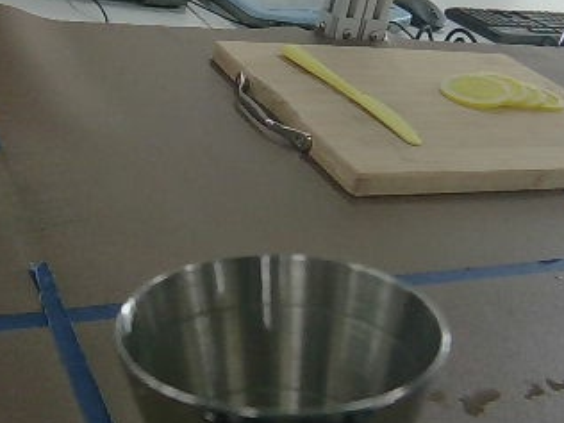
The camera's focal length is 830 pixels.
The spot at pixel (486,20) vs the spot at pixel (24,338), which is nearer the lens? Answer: The spot at pixel (24,338)
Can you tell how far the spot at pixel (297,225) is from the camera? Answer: 0.487 m
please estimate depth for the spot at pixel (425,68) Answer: 0.755 m
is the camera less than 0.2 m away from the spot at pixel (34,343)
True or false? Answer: False
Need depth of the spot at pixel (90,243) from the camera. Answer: 0.420 m
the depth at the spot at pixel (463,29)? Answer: 1.427 m
